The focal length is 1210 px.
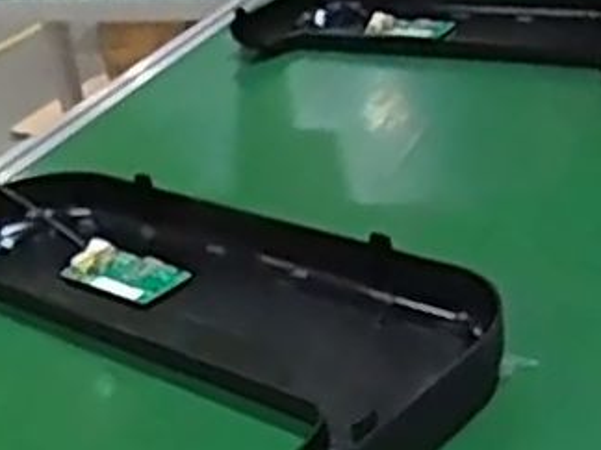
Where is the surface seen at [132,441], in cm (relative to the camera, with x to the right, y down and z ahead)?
(-10.0, 13.0, 74.2)

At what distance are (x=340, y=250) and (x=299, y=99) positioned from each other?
1.872 feet

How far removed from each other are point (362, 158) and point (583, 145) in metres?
0.268

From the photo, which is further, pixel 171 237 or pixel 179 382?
pixel 171 237

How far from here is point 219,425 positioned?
0.728 meters

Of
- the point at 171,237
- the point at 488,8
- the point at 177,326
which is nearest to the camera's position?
the point at 177,326

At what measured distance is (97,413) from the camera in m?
0.774

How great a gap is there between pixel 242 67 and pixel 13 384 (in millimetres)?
634

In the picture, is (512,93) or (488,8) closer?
(512,93)

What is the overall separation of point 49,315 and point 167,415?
0.153 metres

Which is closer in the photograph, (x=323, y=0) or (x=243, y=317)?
(x=243, y=317)

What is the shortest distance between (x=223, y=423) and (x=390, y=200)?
0.587 meters

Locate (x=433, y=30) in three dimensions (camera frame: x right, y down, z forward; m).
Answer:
(0.153, -0.225, 1.389)

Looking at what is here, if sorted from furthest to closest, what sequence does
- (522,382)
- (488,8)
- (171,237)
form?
(488,8) > (171,237) > (522,382)

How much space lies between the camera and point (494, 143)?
4.015 feet

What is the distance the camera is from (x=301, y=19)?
4.669ft

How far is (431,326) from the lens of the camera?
78.4 cm

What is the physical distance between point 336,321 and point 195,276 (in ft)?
0.427

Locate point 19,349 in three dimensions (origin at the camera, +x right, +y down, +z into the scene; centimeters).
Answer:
(-19.1, 8.4, 84.5)

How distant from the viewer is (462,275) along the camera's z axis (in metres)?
0.770

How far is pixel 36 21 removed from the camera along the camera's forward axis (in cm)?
199.4

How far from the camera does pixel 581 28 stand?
129.4 centimetres

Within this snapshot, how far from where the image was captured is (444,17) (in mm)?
1405
